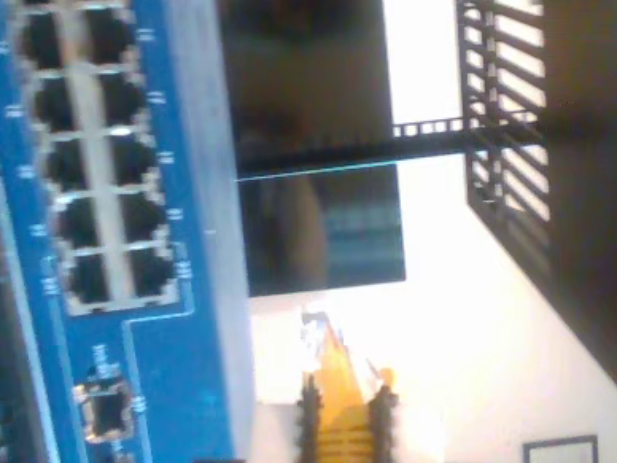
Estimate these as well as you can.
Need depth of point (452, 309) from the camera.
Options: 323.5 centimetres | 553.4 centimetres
323.5 centimetres
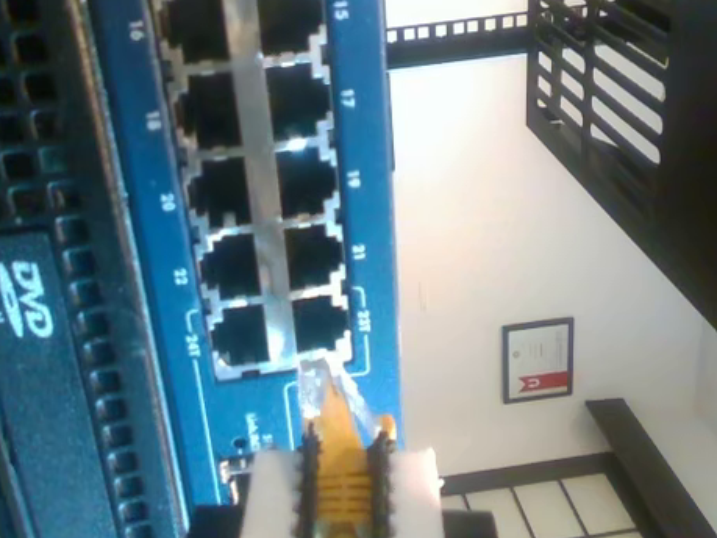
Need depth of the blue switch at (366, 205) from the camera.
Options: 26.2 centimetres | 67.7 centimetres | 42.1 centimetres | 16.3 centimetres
16.3 centimetres
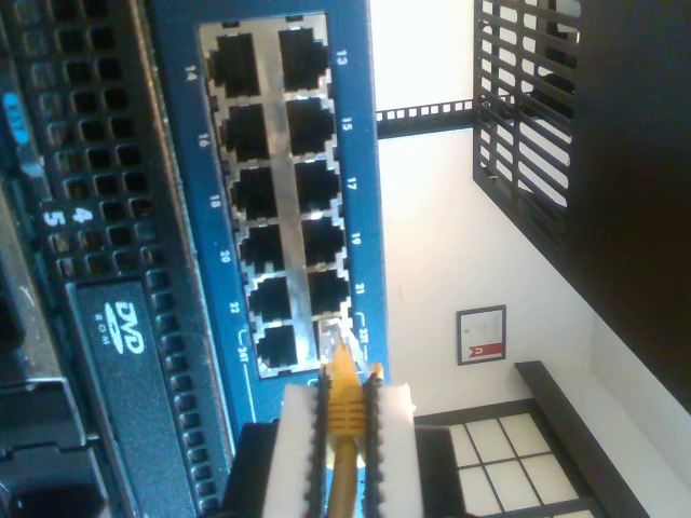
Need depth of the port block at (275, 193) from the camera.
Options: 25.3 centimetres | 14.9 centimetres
14.9 centimetres
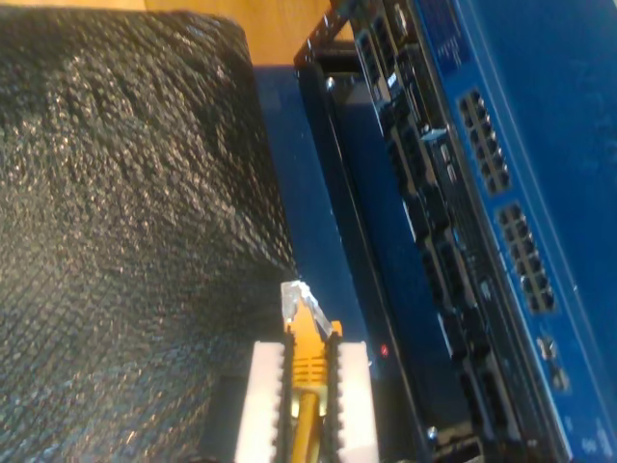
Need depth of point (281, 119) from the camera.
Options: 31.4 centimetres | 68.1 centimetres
68.1 centimetres
